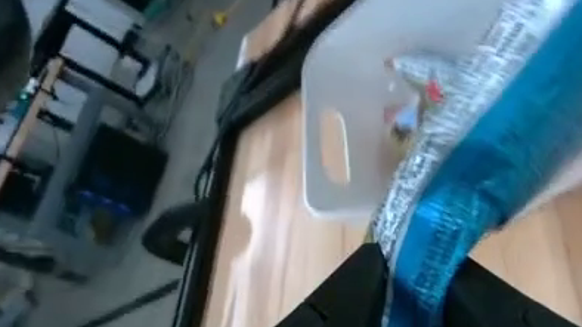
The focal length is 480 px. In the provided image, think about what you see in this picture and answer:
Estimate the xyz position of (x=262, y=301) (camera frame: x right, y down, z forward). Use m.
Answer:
(-0.021, 0.108, 0.378)

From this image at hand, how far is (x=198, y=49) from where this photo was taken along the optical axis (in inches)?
141.42

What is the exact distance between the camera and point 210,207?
1.632ft

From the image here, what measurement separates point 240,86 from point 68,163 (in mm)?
2698

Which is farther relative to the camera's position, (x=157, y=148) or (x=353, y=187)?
(x=157, y=148)

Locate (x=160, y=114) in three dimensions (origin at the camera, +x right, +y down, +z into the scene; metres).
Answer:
(-0.881, -0.332, 3.488)

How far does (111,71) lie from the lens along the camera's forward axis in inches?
147.47

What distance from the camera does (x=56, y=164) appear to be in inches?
120.57

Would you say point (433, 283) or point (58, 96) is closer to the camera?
point (433, 283)

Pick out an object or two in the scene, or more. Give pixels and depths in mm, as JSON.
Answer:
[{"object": "blue granola bar", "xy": [523, 74], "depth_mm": 86}]

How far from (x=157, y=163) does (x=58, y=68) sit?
41.93 inches

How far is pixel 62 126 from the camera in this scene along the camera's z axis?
333.8cm

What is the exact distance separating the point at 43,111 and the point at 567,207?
353.6 centimetres

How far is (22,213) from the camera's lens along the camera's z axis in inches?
119.23

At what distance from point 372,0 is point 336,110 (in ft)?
0.22

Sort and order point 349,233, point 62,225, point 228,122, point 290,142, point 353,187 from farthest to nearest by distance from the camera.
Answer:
point 62,225
point 228,122
point 290,142
point 349,233
point 353,187

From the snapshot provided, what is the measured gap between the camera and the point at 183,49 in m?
3.78

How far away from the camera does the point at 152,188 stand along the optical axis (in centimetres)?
300.2
